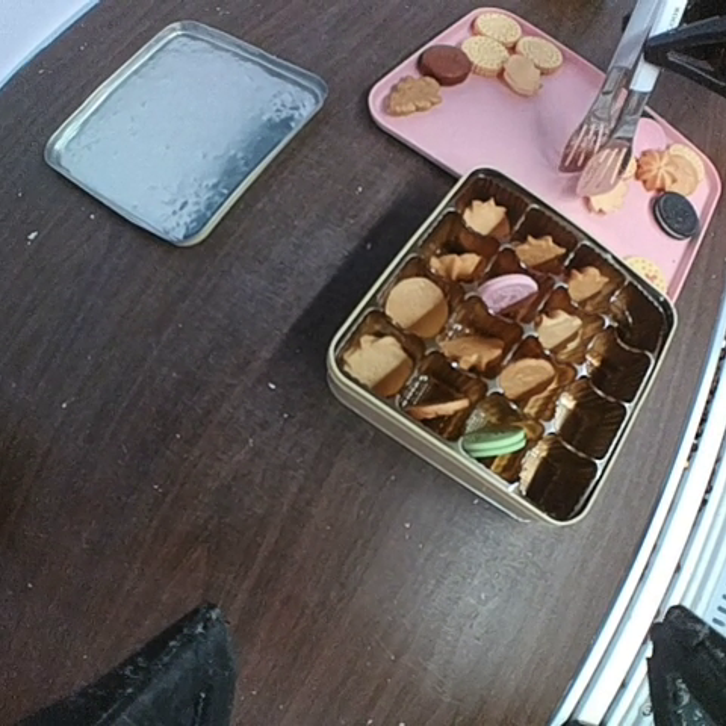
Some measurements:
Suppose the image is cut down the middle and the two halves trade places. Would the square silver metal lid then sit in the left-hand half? no
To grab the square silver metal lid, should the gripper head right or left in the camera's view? left
